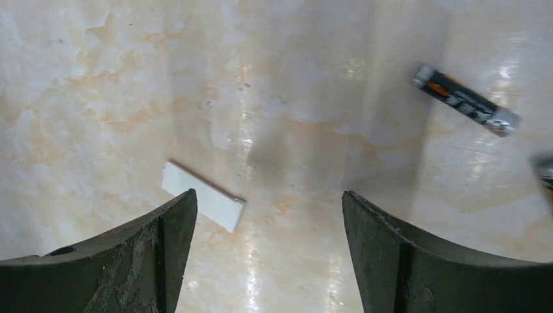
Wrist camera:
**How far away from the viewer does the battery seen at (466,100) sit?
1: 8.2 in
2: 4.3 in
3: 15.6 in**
2

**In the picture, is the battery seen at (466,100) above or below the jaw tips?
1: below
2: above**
2

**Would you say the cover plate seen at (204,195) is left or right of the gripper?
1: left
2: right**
1

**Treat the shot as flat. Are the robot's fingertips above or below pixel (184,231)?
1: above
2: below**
1

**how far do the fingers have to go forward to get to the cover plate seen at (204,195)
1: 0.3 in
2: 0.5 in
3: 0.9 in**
3

